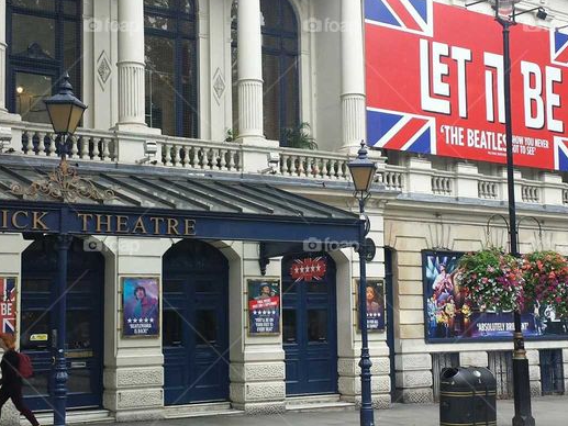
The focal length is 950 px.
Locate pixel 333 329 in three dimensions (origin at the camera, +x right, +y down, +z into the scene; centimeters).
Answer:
(137, 323, 2609)

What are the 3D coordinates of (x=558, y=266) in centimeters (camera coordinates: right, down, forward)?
(620, 120, 2121)

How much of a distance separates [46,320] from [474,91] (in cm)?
1572

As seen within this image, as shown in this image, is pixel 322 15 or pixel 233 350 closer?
pixel 233 350

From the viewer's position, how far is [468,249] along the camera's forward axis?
29.5 meters

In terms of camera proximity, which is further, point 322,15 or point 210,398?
point 322,15

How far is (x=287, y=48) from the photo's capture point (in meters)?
28.8

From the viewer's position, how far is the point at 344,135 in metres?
27.2

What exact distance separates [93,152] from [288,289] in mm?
6493

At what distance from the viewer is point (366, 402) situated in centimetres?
1924

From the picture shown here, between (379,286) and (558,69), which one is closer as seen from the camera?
(379,286)

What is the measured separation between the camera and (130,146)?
23128 mm

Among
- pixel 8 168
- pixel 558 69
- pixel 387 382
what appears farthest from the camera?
pixel 558 69

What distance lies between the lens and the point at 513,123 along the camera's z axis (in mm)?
30964

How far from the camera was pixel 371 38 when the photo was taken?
2798 centimetres

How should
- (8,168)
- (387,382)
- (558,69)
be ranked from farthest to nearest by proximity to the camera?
(558,69)
(387,382)
(8,168)

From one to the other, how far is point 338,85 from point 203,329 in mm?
8661

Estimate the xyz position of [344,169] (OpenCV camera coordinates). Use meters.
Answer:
(1.70, -1.22, 26.59)

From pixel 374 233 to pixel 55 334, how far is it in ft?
38.1

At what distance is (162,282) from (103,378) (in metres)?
2.68

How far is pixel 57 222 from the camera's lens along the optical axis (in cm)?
1743

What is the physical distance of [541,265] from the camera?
68.8 ft

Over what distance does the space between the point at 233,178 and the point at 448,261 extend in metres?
8.15
